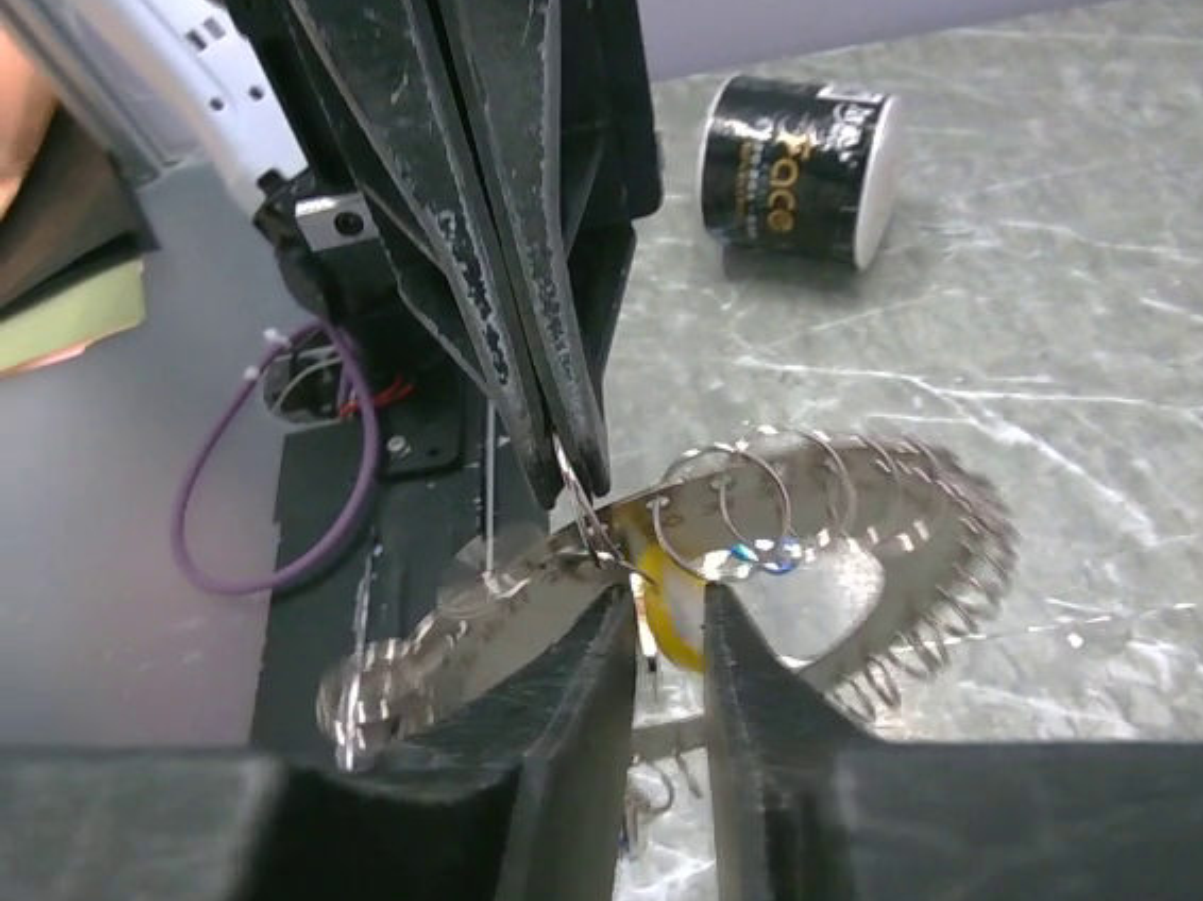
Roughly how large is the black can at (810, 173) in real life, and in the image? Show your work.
True span ≈ 11.3 cm
Edge pixels: (701, 156), (892, 187)
Span in the image = √((892 - 701)² + (187 - 156)²) = 193 px
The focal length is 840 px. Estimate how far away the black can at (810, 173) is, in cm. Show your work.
Depth = focal length · true span / span in the image = 840 · 11.3 / 193 = 49.2 cm
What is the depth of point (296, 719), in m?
0.420
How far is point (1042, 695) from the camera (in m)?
0.386
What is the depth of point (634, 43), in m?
0.161
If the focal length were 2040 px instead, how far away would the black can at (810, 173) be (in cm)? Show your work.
Depth = focal length · true span / span in the image = 2040 · 11.3 / 193 = 119.4 cm
